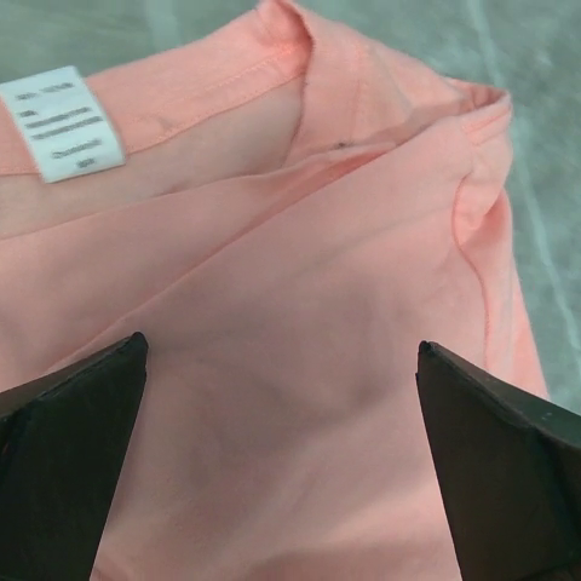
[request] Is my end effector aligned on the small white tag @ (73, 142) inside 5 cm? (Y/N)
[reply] N.
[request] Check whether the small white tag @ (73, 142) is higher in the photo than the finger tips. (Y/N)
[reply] Y.
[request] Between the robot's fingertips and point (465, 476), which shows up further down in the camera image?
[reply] Point (465, 476).
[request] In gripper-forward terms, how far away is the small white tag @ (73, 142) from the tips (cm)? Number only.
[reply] 4.5
